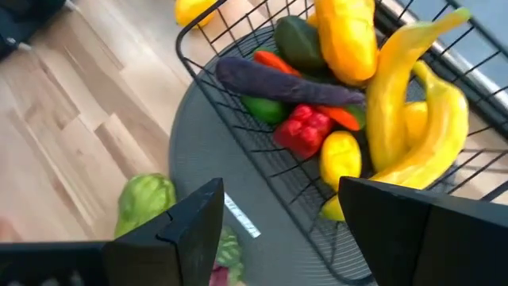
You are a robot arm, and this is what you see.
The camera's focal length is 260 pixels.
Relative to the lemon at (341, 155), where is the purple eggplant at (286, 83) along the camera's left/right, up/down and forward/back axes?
left 6.6 cm, up 7.6 cm and back 2.4 cm

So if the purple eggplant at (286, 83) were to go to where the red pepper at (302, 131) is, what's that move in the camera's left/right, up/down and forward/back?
right 1.8 cm, down 5.0 cm and forward 1.0 cm

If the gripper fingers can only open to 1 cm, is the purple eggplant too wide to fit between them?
yep

